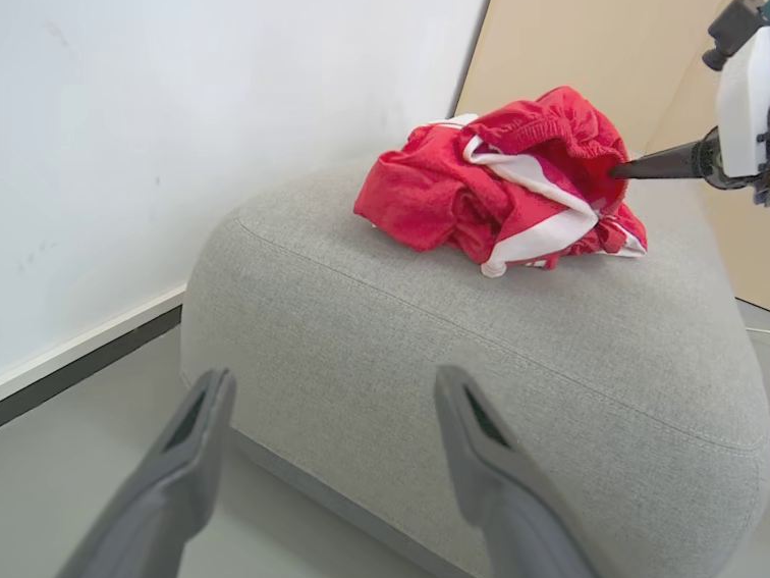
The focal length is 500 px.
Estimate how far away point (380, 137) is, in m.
1.243
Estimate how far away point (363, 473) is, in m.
0.484
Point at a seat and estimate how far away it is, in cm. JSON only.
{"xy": [485, 361], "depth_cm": 40.4}
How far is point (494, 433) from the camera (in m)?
0.090
